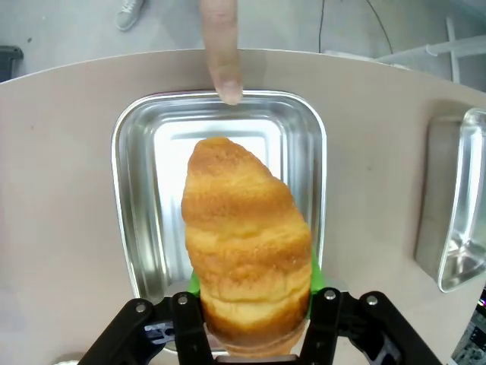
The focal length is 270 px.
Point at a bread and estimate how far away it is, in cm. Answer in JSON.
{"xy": [247, 242], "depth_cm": 9.8}
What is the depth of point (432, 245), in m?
0.221
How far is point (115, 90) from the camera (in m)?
0.185
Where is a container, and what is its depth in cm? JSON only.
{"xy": [137, 221], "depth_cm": 16.9}
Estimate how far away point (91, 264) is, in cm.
21.4
